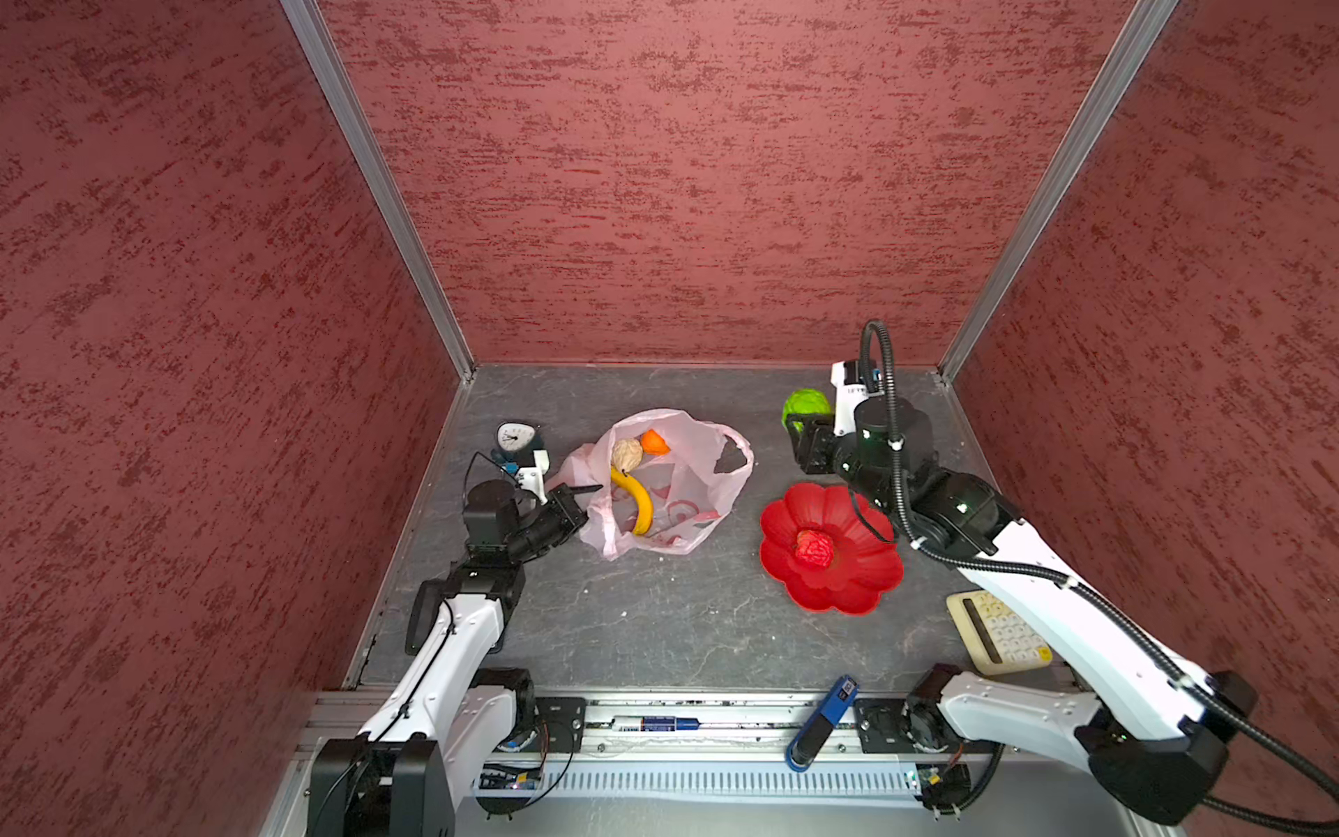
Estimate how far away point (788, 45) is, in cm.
75.0
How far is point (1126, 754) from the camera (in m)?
0.416
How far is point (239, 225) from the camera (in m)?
0.634
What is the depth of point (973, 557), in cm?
46.1
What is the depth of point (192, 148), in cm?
57.3
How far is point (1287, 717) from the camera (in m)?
0.569
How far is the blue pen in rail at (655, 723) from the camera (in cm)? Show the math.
Edges: (611, 723), (699, 723)
True size ≈ 13.1 cm
Apparent size = 699 − 611 = 88 px
Focal length ≈ 500 px
Distance from the camera = focal length × true size / apparent size = 500 × 13.1 / 88 = 74.4 cm
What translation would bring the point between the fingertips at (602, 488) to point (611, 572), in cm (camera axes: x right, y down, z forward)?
0.1, 16.4, 9.4
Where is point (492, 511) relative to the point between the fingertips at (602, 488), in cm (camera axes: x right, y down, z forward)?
-10.1, -0.1, -19.9
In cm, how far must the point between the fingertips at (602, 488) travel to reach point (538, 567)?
22.3
